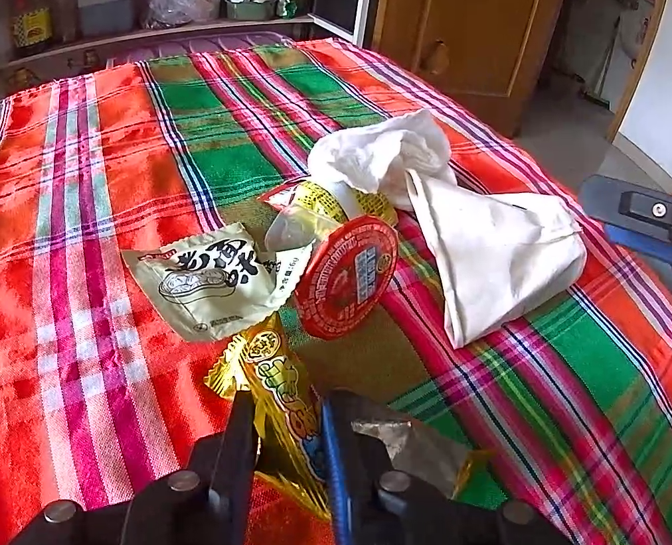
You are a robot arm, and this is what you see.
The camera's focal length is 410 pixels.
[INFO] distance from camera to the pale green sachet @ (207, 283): 131 mm
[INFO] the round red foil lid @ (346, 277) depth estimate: 141 mm
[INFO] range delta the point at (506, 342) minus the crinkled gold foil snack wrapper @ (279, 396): 60 mm
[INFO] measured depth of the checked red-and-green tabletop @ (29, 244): 159 mm
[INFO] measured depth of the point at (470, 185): 249 mm
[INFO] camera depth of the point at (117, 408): 117 mm
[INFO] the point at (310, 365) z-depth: 144 mm
